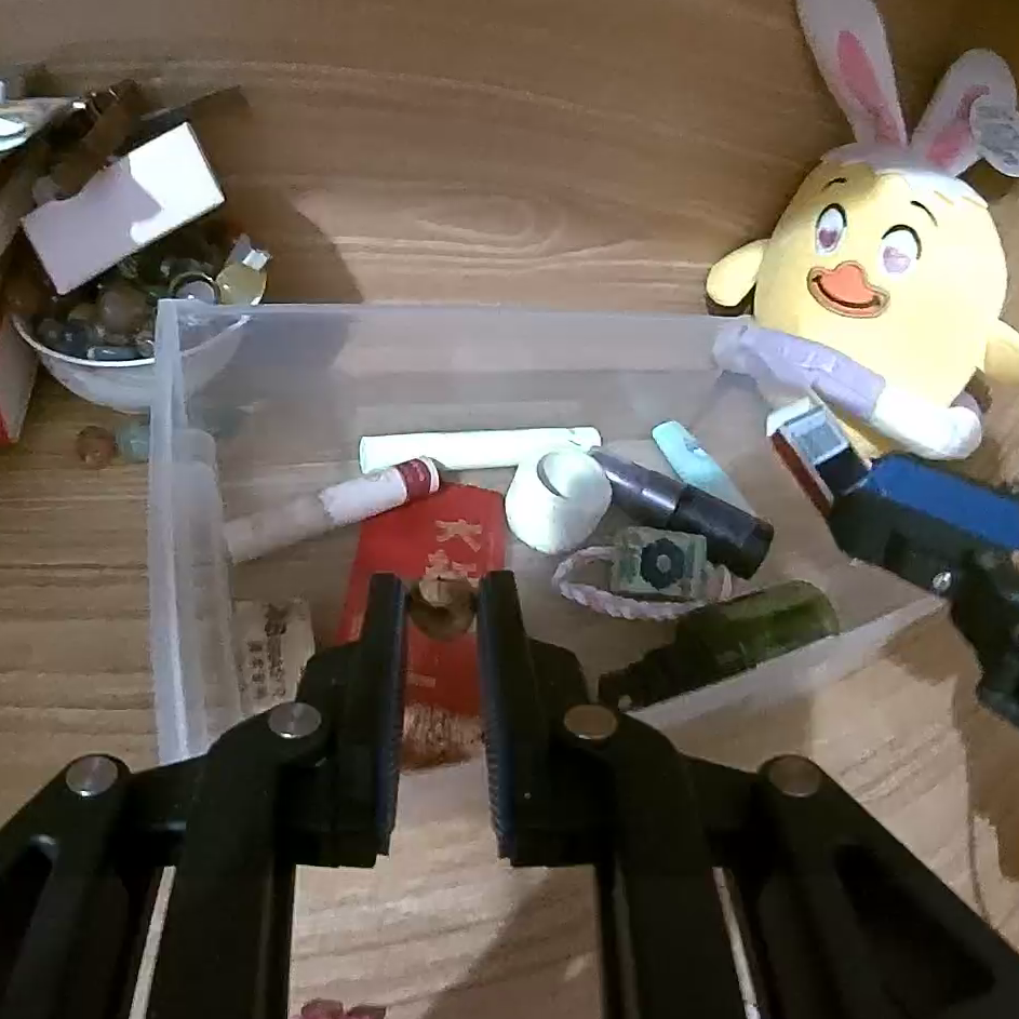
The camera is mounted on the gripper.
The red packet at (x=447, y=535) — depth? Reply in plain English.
From where the picture was taken, the red packet at (x=447, y=535) is about 0.246 metres away.
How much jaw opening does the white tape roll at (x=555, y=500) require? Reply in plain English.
The span of the white tape roll at (x=555, y=500) from edge to edge is 0.037 metres.
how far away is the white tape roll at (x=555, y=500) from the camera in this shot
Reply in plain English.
The range from the camera to the white tape roll at (x=555, y=500) is 0.244 metres.
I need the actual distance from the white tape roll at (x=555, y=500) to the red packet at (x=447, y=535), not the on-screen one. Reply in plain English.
The real-world distance between the white tape roll at (x=555, y=500) and the red packet at (x=447, y=535) is approximately 0.042 metres.
